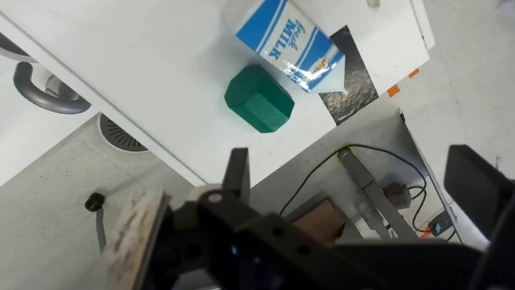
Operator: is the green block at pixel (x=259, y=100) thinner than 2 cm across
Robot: no
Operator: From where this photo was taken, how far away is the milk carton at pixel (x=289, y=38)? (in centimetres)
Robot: 23.1 cm
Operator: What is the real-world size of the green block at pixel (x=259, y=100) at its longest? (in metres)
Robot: 0.054 m
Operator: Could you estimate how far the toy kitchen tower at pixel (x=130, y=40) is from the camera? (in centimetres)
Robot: 24.8 cm
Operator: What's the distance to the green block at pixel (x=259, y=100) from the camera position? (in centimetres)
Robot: 25.7 cm
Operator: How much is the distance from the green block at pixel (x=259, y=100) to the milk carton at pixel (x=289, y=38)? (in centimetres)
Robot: 5.0 cm
